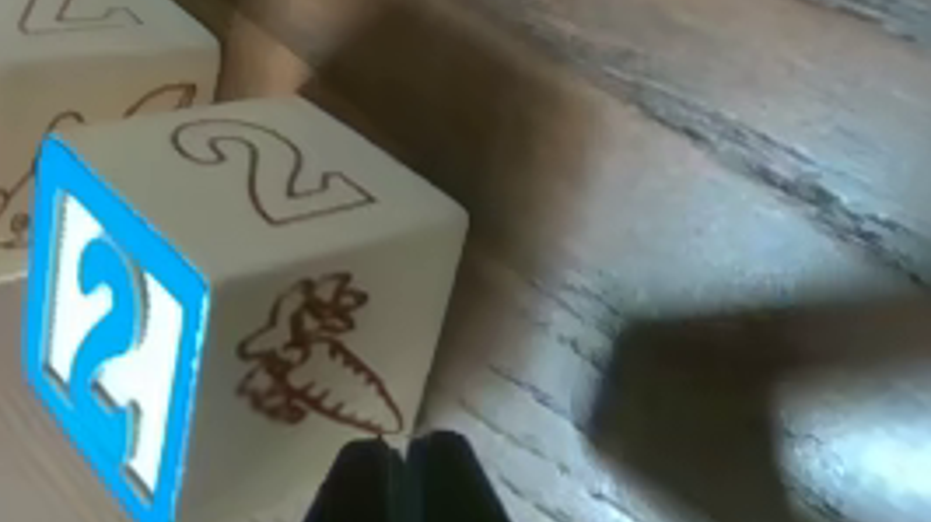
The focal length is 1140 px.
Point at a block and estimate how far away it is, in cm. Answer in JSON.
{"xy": [246, 246], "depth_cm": 9.6}
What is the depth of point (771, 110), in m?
0.085
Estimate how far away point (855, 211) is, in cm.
8.1
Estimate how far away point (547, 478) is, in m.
0.106
